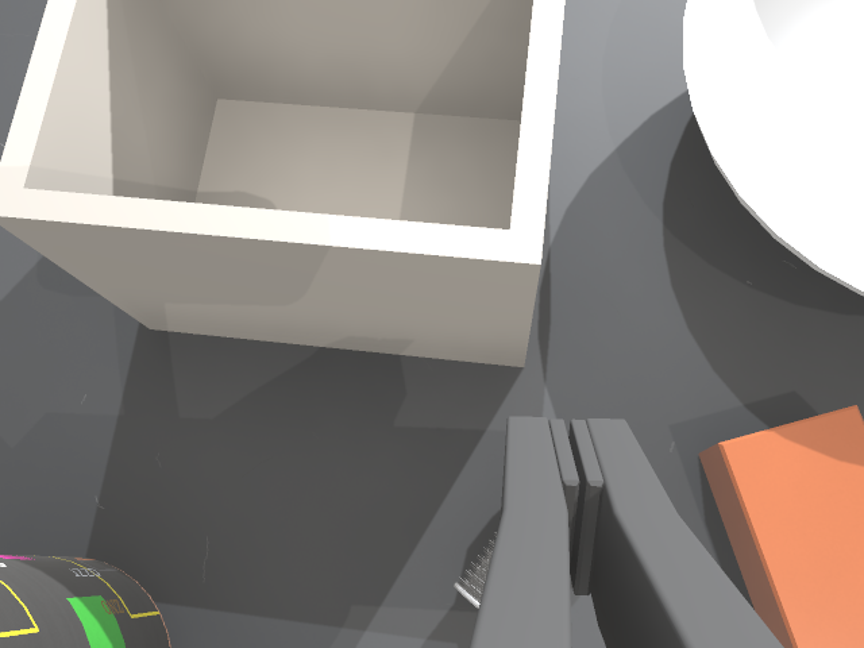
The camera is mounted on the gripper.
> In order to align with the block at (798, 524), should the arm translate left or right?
right
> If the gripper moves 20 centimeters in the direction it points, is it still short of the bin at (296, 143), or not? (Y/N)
N
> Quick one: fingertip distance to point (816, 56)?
21.0 centimeters
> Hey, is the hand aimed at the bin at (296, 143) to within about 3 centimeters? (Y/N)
N
